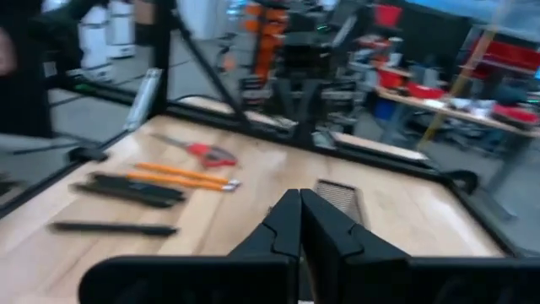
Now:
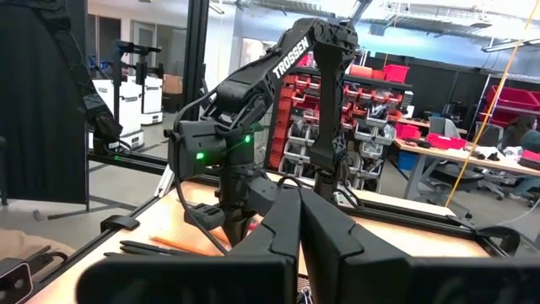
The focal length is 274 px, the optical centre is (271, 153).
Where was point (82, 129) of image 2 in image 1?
[38, 57]
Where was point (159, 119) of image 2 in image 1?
[131, 52]
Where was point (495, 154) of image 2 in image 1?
[468, 106]
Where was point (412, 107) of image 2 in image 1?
[397, 55]
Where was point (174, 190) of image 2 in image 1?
[146, 124]
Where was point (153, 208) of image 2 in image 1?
[124, 141]
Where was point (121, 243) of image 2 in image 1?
[90, 175]
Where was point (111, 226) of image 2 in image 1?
[78, 158]
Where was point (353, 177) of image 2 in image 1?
[333, 122]
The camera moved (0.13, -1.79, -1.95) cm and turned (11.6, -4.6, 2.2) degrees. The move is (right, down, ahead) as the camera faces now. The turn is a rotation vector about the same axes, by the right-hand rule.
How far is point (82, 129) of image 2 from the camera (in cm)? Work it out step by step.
Same point in image 1: (38, 57)
Lens distortion: small
Without the rotation = (38, 57) rotated by (-11.6, 4.6, -2.2) degrees = (80, 127)
Disparity in x = 80 - 82 = -2 px, too small to triangulate
Estimated depth ≈ 177.7 cm
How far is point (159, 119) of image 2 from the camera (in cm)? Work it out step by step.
Same point in image 1: (131, 52)
Lens distortion: small
Without the rotation = (131, 52) rotated by (-11.6, 4.6, -2.2) degrees = (161, 118)
Disparity in x = 161 - 159 = 2 px, too small to triangulate
Estimated depth ≈ 379.0 cm
